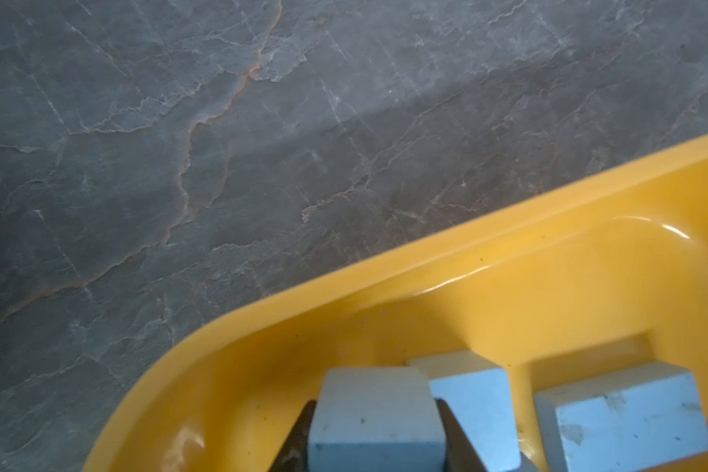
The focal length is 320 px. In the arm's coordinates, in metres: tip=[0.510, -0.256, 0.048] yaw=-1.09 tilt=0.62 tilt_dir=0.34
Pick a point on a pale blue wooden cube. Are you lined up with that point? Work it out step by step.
Pale blue wooden cube: at (375, 432)
Spot straight below the gripper: (374, 407)
Offset right in the picture ≈ -0.003 m
Offset up in the picture ≈ 0.004 m
Picture right, in the arm's axes = (cos(yaw), sin(yaw)) = (cos(-1.09), sin(-1.09)) = (0.462, -0.887)
Picture up, in the arm's axes = (-sin(yaw), cos(yaw)) = (0.887, 0.462)
Move = offset right * picture right + offset up * picture up = -0.003 * (0.462, -0.887) + 0.004 * (0.887, 0.462) = (0.002, 0.005) m
Target = tip + move = (0.510, -0.256) + (0.002, 0.005) = (0.512, -0.251) m
Length of the move = sqrt(0.002^2 + 0.005^2) = 0.005 m
Lined up (within 0.02 m)? 0.005 < 0.02, so yes
